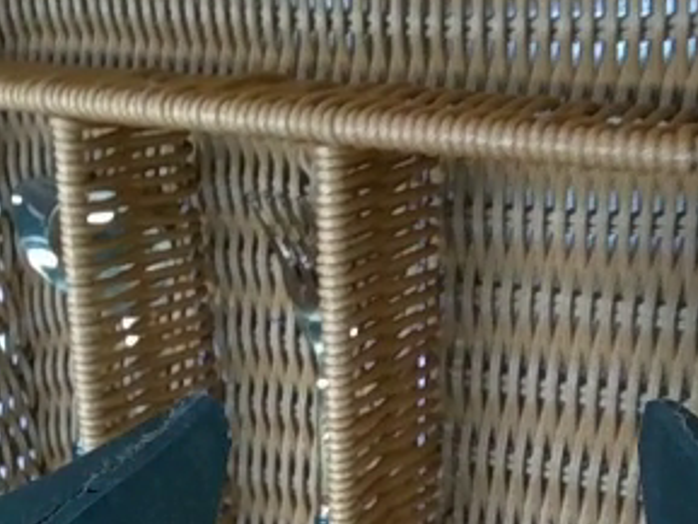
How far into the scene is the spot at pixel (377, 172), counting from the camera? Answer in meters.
0.229
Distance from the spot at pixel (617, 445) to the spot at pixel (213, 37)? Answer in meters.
0.163
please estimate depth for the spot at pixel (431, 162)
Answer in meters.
0.249
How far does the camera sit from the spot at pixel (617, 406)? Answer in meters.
0.243
